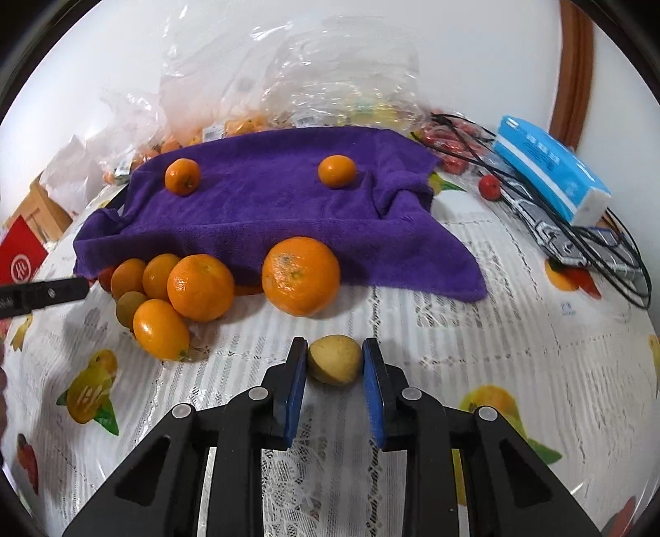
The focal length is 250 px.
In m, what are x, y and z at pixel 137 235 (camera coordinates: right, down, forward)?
(-0.148, -0.034, 0.146)

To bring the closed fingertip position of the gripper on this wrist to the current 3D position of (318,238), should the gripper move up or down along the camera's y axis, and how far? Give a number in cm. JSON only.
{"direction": "up", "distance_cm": 6.0}

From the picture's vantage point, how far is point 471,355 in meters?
0.120

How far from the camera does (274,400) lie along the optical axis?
0.073 meters

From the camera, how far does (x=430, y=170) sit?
236 millimetres

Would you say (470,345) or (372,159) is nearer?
(470,345)

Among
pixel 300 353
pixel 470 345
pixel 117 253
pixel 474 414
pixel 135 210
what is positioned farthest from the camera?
pixel 135 210

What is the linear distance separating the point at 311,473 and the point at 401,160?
23.2 cm

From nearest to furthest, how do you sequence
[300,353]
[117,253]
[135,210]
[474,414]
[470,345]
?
1. [474,414]
2. [300,353]
3. [470,345]
4. [117,253]
5. [135,210]

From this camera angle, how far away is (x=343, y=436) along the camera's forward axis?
10.0 centimetres

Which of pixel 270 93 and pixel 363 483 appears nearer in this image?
pixel 363 483

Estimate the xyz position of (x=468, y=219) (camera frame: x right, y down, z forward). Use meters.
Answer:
(0.114, -0.053, 0.193)

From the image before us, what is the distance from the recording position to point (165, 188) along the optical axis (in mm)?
265

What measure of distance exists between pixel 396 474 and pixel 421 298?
0.098m

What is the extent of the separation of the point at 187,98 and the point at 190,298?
1.043 feet

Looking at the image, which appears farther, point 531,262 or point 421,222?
point 531,262

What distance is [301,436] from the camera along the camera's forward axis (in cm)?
10.0

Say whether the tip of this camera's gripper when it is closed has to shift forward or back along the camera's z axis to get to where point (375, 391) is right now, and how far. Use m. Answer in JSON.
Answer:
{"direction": "back", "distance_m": 0.051}

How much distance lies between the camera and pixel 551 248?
154mm

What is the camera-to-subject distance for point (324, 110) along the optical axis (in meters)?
0.268

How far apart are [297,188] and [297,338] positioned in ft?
0.530

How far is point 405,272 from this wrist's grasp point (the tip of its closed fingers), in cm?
5.9

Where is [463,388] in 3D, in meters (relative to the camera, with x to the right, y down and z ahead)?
(0.065, 0.054, 0.109)

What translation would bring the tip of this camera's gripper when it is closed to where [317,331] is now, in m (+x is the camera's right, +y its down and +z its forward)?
(-0.011, -0.010, 0.007)

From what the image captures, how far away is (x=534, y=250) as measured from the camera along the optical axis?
0.542ft

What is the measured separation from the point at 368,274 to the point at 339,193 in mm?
99
